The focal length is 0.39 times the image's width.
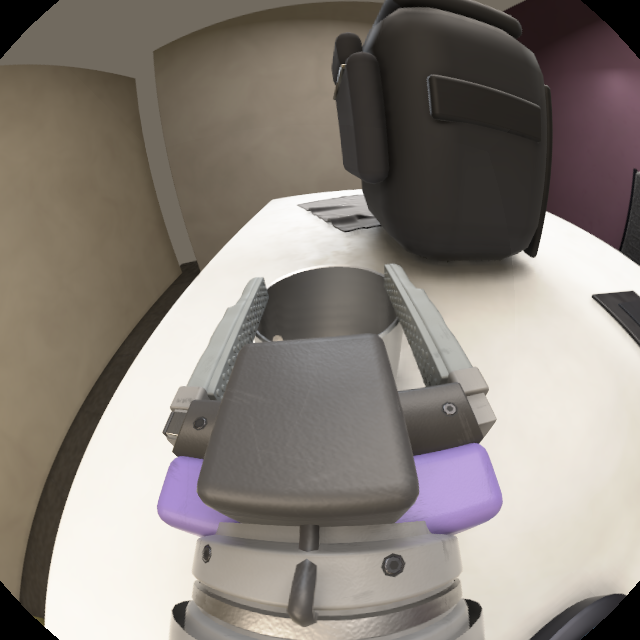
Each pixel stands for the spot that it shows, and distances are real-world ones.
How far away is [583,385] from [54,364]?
6.827 ft

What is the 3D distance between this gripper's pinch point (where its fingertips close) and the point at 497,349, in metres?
0.19

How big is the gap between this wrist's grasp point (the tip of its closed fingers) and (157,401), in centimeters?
20.6

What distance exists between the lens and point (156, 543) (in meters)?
0.10

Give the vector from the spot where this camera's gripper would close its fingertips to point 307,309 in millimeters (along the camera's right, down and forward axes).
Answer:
(-14, 17, 55)

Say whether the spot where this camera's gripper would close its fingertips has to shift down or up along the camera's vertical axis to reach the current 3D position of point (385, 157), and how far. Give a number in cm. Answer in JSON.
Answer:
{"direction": "up", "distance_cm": 18.4}

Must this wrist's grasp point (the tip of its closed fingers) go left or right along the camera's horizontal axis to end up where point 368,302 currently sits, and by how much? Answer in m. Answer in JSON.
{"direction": "right", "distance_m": 0.037}

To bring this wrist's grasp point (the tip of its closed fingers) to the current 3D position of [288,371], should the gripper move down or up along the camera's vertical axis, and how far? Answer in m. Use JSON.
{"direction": "down", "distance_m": 0.036}

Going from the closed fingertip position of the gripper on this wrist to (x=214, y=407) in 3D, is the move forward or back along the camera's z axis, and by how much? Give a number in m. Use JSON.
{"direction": "back", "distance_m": 0.102}

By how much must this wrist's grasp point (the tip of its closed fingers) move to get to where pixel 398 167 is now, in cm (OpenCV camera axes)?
(9.8, -16.9, 10.0)

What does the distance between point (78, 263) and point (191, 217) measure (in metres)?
1.05

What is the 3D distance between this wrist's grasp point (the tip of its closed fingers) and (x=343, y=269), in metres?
0.04

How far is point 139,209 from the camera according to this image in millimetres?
1776

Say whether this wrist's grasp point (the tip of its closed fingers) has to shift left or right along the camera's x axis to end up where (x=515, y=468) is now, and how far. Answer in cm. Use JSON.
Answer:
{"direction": "right", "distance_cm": 13.7}

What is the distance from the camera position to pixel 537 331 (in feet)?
0.71

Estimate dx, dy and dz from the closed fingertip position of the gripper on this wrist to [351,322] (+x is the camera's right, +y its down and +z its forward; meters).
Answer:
(0.026, 0.029, 0.064)

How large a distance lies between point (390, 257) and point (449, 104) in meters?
0.27

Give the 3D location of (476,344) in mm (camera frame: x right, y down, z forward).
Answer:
(162, 25, 221)

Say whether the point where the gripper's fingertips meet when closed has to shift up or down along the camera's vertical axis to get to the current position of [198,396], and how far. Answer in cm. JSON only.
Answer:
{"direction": "down", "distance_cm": 5.4}

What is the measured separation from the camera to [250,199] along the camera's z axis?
1793 mm
